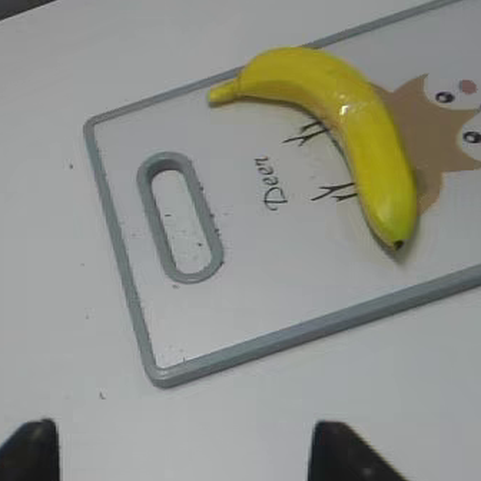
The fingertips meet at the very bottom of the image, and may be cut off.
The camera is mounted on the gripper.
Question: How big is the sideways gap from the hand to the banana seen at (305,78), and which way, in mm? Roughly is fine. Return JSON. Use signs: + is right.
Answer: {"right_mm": 84}

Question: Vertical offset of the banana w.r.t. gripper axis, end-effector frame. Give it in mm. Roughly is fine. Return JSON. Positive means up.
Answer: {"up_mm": 39}

